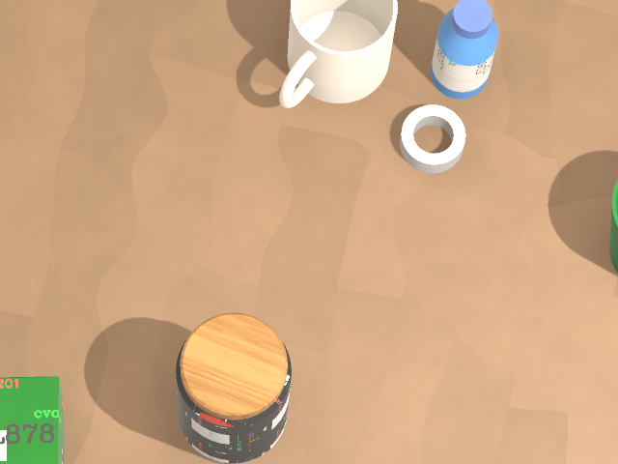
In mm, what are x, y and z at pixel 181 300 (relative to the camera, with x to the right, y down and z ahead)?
(-100, 53, 2005)

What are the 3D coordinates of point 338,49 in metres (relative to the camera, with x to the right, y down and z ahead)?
(0.024, -0.147, 2.077)

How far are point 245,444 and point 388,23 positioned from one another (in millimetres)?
364

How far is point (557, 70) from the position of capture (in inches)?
81.97

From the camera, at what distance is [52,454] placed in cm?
187.8

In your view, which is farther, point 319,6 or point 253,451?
point 319,6

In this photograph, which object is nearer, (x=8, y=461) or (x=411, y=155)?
(x=8, y=461)

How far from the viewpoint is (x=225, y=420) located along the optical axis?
185.6 cm

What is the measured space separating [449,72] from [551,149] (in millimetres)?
106

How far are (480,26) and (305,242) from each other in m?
0.22

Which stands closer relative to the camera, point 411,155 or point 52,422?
point 52,422

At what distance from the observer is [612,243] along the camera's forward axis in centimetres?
198.4

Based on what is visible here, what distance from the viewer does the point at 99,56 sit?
2072 mm

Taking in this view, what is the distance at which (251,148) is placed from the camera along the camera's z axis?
2.05 metres

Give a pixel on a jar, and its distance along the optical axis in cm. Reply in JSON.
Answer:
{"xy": [233, 388], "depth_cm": 184.7}

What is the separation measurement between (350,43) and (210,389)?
0.37m

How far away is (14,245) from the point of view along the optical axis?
2.02m

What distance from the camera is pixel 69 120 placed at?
6.733 feet
